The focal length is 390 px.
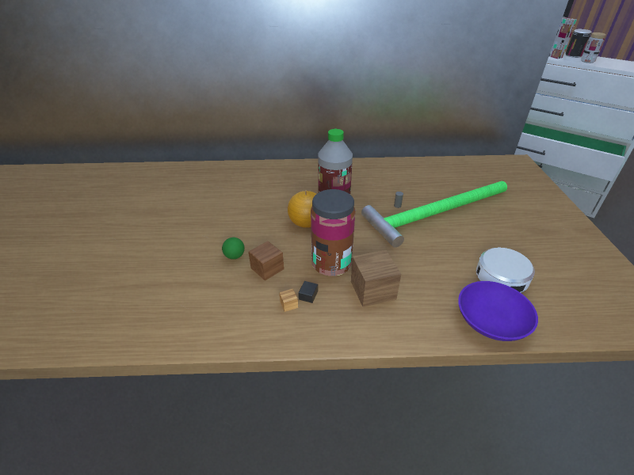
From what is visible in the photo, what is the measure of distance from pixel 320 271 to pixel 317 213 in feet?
0.382

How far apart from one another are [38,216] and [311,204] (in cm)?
57.5

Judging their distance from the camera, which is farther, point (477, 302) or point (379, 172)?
point (379, 172)

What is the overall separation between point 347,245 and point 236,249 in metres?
0.197

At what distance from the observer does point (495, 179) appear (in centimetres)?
91.0

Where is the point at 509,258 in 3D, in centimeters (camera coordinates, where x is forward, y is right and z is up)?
(64.7, 32.2, -3.5)

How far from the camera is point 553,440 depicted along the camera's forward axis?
46.89 inches

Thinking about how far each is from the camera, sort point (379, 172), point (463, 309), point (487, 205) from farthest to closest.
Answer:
point (379, 172)
point (487, 205)
point (463, 309)

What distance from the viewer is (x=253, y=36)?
34.57 inches

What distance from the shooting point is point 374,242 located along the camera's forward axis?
2.411 feet

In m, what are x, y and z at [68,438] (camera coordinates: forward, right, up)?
(1.203, -0.773, -0.628)

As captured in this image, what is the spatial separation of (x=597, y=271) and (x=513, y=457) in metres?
0.775

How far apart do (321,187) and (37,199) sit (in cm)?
63.1

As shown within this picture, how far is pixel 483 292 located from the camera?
2.019 feet

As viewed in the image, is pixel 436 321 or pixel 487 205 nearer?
pixel 436 321

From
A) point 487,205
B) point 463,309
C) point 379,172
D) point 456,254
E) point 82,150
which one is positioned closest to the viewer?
point 463,309

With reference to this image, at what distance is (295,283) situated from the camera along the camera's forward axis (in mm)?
653

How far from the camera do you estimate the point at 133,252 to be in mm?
718

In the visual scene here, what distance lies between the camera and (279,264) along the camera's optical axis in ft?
2.177

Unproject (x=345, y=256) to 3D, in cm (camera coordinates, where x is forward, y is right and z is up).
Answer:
(63.9, 4.8, -3.1)

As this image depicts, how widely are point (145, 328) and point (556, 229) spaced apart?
2.524ft

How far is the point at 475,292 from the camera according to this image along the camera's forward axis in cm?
61.3

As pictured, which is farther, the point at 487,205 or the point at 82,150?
the point at 82,150
